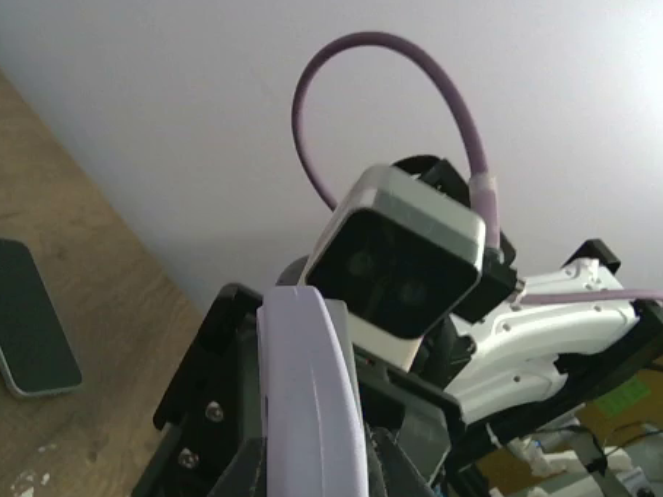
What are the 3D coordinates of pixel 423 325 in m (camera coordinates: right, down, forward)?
(0.030, 0.025, 0.188)

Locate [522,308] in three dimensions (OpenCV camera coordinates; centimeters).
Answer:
(12.9, 4.0, 38.8)

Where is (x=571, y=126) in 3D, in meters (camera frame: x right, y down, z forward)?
(0.298, -0.152, 0.717)

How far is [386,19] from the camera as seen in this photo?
699 millimetres

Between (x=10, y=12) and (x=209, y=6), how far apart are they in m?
0.258

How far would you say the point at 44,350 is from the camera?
17.67 inches

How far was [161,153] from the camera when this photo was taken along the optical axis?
74.5cm

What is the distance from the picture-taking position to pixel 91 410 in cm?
46.4

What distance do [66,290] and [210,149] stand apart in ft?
0.938

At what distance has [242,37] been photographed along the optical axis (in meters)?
0.710

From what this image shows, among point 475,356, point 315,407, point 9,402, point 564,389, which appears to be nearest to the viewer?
point 315,407

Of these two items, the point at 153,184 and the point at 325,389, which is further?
the point at 153,184

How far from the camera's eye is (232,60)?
717mm

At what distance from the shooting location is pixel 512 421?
2.460 ft

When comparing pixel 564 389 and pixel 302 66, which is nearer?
pixel 564 389

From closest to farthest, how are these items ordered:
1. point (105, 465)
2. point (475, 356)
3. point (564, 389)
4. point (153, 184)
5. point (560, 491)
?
point (475, 356), point (105, 465), point (564, 389), point (153, 184), point (560, 491)

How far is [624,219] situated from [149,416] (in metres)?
0.620

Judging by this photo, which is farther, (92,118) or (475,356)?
(92,118)

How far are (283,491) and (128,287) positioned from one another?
602 mm

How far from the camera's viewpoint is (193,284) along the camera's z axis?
2.567 feet

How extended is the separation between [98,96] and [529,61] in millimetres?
545

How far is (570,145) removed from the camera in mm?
723

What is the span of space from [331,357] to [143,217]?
0.731m
